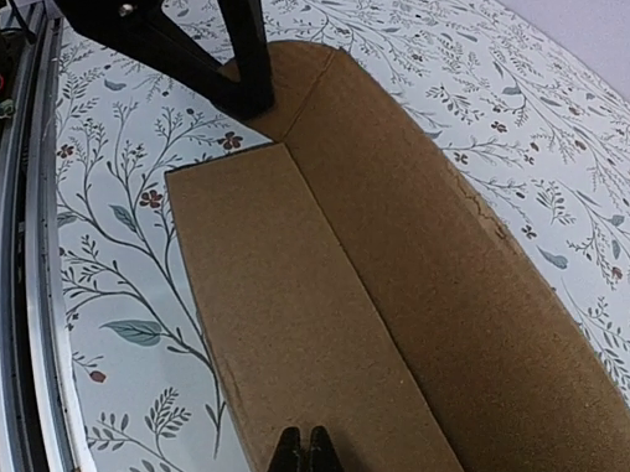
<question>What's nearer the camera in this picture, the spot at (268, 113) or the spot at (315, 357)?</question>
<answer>The spot at (315, 357).</answer>
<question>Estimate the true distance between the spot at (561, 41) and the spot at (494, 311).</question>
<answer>678 mm.</answer>
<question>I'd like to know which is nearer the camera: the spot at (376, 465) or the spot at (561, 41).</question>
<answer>The spot at (376, 465).</answer>
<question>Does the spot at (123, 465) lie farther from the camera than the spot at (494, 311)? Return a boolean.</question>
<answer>True</answer>
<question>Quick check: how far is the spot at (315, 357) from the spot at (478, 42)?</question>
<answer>521 mm.</answer>
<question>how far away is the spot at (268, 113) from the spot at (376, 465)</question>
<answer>128 mm.</answer>
